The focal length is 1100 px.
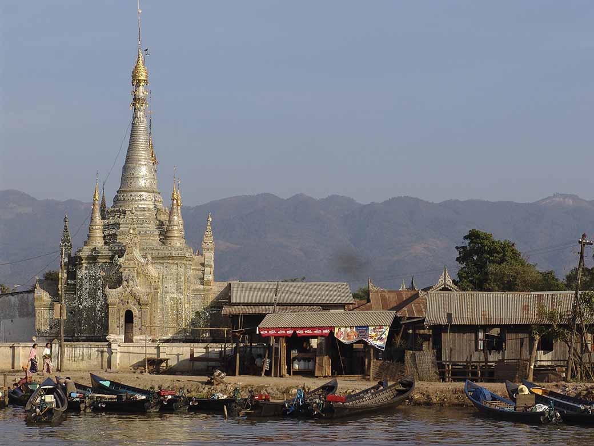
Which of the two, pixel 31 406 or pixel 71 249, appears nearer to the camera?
pixel 31 406

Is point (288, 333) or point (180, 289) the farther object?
point (180, 289)

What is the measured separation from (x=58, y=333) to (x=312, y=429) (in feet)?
104

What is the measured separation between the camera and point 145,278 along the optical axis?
65500 mm

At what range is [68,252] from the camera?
232ft

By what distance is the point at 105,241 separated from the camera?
228ft

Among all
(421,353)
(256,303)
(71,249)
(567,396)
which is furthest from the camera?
(71,249)

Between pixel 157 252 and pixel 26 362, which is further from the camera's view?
pixel 157 252

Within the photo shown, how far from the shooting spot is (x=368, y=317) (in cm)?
5000

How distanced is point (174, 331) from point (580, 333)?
87.2 feet

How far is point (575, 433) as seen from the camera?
3750 cm

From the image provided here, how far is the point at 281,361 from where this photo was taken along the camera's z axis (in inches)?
1967

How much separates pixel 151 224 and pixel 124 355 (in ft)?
55.0

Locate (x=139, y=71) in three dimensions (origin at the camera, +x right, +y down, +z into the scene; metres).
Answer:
(-10.45, -10.03, 73.00)

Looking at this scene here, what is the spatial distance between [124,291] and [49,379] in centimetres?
2192

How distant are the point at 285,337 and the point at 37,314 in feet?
76.4

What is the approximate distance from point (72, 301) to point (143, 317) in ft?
19.8

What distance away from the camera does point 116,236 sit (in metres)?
68.9

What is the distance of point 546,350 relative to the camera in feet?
159

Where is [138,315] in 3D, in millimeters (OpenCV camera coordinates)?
(-9252, 5384, 64188)

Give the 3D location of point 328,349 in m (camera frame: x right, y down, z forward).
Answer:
(1.45, 5.78, 50.28)

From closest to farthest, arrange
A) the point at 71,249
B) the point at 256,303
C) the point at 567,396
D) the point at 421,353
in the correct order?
the point at 567,396
the point at 421,353
the point at 256,303
the point at 71,249

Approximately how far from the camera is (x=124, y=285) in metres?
64.5
